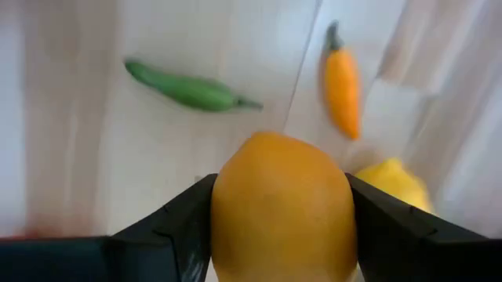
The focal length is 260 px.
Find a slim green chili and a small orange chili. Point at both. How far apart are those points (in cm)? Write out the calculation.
Slim green chili: pixel (187, 89), depth: about 12.5 cm
Small orange chili: pixel (342, 82), depth: about 13.2 cm
Offset across the image: about 7.9 cm
Depth offset = 13.2 - 12.5 = 0.7 cm
Total distance = sqrt(offset across the image^2 + depth offset^2) = sqrt(7.9^2 + 0.7^2) = 7.9 cm
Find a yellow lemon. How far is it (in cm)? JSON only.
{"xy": [392, 186], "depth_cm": 13.7}
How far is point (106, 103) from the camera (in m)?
0.13
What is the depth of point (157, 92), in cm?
13.1
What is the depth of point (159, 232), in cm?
6.1
